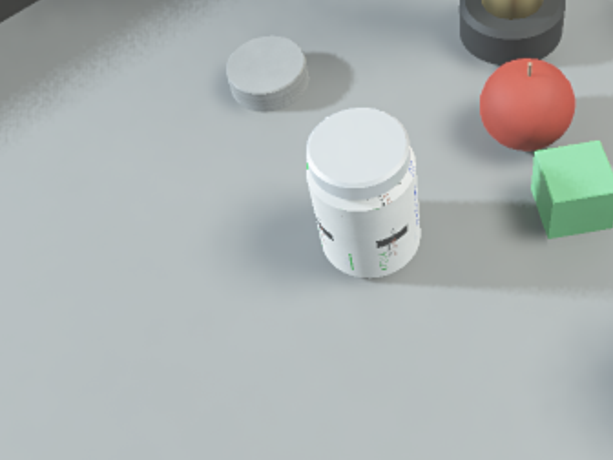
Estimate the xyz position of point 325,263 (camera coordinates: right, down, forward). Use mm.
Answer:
(12, 21, 570)

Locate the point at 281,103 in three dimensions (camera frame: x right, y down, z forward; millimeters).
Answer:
(-18, -93, 645)

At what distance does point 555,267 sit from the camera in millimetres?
545

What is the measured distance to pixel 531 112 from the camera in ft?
1.82

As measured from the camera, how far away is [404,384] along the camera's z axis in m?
0.52

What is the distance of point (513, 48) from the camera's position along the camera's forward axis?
0.62m

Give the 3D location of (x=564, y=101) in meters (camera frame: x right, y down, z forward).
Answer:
(0.164, -0.082, 0.558)

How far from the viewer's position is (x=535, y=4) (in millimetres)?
615

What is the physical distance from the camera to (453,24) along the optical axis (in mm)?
675

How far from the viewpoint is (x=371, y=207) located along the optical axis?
0.49m

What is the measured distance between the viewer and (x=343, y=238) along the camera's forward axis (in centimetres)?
52.1

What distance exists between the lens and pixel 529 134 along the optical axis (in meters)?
0.56
